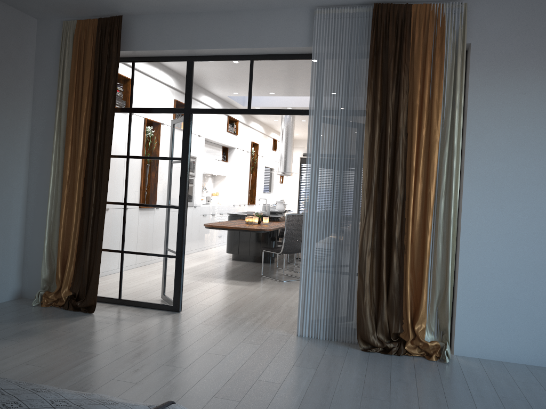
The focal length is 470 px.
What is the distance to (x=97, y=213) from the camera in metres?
4.86

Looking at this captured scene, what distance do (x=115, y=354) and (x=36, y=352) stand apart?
0.58 m

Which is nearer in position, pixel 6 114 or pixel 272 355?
pixel 272 355

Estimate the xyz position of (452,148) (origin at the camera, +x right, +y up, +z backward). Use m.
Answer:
(1.52, 0.37, -4.00)

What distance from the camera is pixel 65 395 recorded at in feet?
6.12

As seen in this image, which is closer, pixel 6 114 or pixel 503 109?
pixel 503 109

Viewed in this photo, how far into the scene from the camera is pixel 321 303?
14.2ft

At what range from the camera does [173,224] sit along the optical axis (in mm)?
5007

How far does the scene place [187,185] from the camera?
16.3 feet

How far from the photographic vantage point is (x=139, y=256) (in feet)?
16.7

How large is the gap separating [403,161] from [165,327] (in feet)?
8.68

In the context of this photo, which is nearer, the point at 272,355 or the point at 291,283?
the point at 272,355

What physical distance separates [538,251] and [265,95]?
2840mm

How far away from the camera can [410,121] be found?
414 centimetres

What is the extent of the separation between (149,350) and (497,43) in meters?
3.86

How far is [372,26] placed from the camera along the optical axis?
4176 mm

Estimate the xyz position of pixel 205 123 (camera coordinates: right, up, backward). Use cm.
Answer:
(-141, 144, -987)

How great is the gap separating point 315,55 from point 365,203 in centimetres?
146

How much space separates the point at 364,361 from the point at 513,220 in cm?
172

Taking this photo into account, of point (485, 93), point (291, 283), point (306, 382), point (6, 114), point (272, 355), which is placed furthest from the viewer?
point (291, 283)

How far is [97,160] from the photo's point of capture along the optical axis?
191 inches

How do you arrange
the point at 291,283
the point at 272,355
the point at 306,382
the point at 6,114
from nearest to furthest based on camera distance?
the point at 306,382 < the point at 272,355 < the point at 6,114 < the point at 291,283

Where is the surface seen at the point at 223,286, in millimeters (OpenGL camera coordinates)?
(-677, -1286, -6415)
